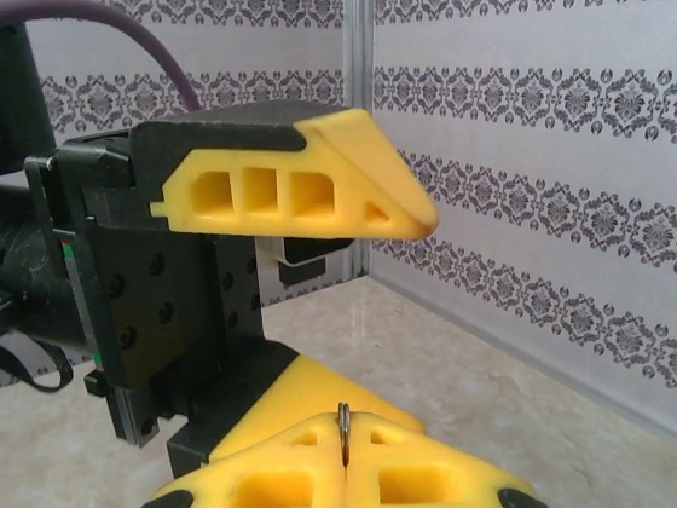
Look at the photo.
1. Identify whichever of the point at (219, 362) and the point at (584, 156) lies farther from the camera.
The point at (584, 156).
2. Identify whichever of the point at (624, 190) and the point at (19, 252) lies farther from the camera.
The point at (624, 190).
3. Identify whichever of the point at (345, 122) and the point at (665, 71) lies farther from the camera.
The point at (665, 71).
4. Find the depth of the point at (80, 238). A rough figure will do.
12 centimeters.
